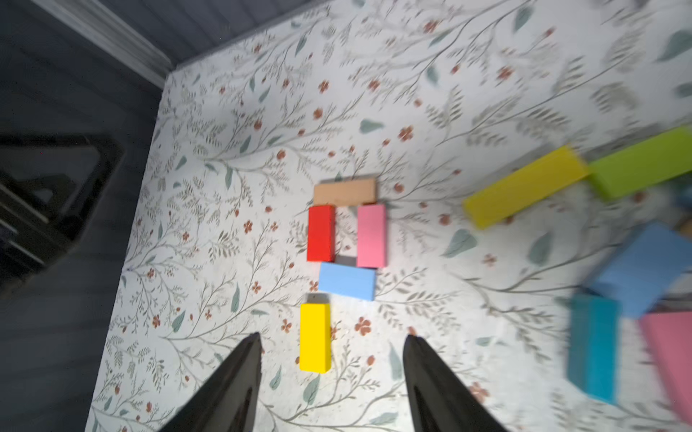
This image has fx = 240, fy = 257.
When the plain tan block at [344, 191] and the pink block at [371, 236] are compared, the object closer to the robot's fingertips is the pink block.
Sliding the pink block at [371, 236] over to the yellow block at [315, 337] would move it in the image in this vertical direction: down.
Direction to move the gripper sideways, away from the light blue block at [347, 280]: left.
As seen in the photo, from the gripper the red block at [321, 233] is off to the left.
Direction to move the gripper sideways, away from the yellow block at [315, 337]: right.
